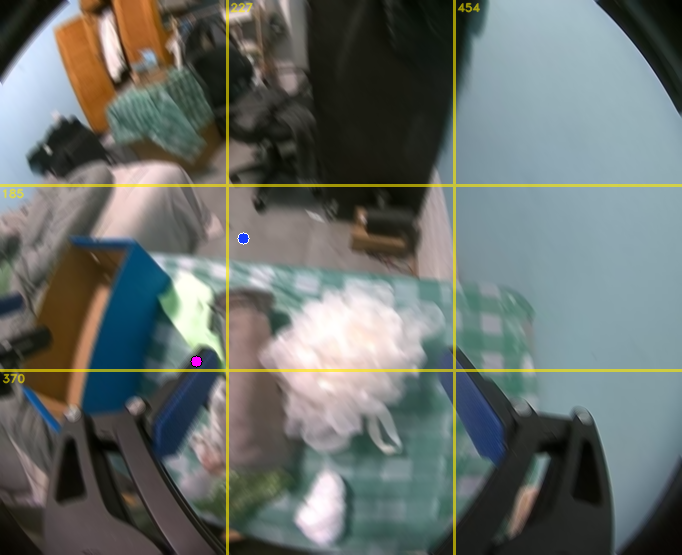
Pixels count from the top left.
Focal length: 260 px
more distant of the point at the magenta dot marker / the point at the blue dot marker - The point at the blue dot marker
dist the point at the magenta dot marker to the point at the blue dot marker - 1303 mm
